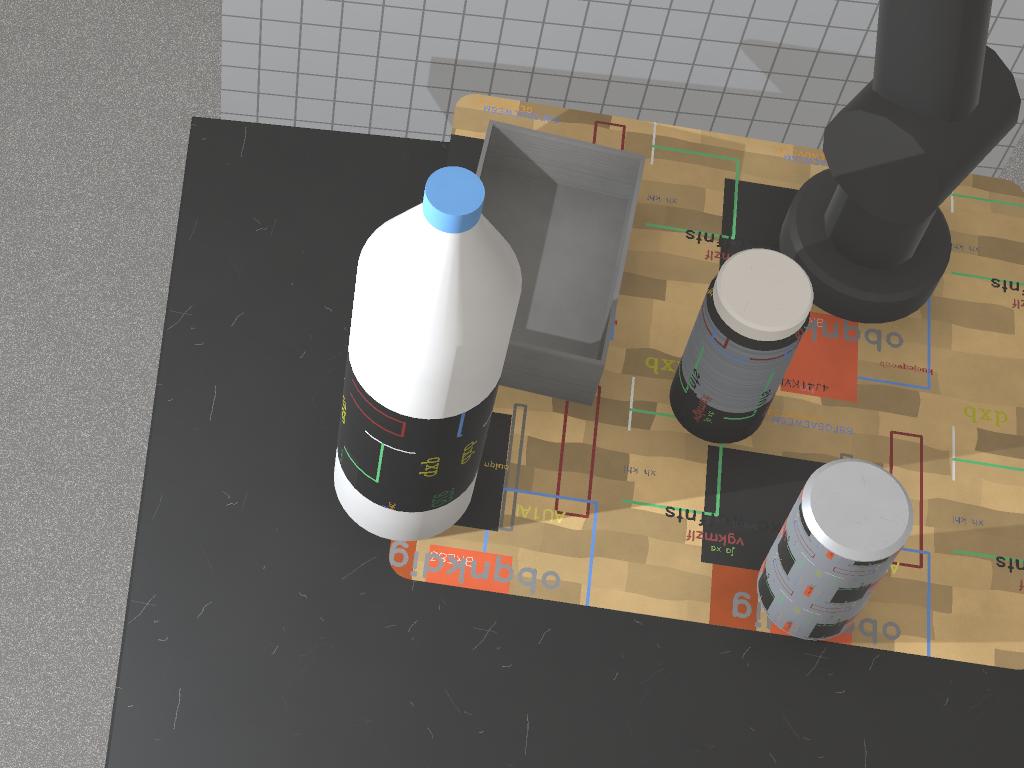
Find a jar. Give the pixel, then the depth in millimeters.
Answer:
[741, 345], 1250 millimeters

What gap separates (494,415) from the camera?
134.6 centimetres

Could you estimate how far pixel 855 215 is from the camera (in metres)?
1.365

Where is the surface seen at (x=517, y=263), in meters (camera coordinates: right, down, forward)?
(0.003, -0.064, 1.122)

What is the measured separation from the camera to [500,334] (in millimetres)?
1113

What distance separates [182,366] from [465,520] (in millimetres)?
207

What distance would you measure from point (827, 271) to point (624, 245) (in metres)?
0.141

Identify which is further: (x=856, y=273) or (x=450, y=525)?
(x=856, y=273)

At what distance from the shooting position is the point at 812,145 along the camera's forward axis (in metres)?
1.986

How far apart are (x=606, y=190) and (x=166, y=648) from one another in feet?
1.445

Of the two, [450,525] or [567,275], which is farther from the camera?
[567,275]

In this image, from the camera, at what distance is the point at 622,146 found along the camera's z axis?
1.467 meters

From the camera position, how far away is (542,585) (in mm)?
1290

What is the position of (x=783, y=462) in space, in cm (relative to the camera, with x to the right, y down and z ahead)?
(17.5, 5.1, 135.6)

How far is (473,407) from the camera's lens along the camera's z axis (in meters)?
1.168

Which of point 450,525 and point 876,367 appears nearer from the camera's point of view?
point 450,525

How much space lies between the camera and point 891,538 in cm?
119.7

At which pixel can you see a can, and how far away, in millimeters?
[834, 548], 1192 millimeters

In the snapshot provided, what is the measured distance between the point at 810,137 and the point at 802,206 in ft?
1.889
